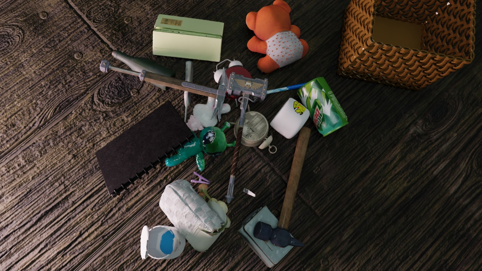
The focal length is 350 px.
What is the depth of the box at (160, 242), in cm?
79.1
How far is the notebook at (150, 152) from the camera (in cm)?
83.8
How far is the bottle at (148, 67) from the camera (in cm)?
91.5
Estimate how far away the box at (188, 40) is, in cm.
94.4
